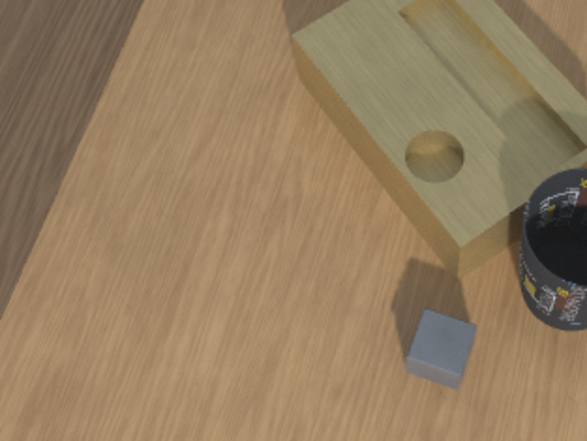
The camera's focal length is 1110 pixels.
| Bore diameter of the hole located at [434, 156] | 4.3 cm |
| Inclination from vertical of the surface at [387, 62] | 90° |
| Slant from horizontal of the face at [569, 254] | 0° |
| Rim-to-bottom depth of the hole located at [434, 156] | 2.3 cm |
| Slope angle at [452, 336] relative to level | 0° |
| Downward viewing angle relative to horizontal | 66° |
